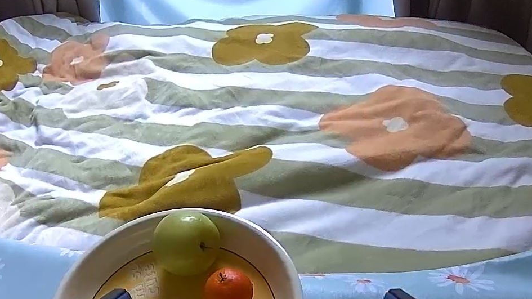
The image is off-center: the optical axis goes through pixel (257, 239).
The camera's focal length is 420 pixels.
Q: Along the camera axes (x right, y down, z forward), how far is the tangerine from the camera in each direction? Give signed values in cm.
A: (-2.0, 6.9, 30.9)
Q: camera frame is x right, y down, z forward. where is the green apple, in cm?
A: (-5.3, 3.3, 33.0)
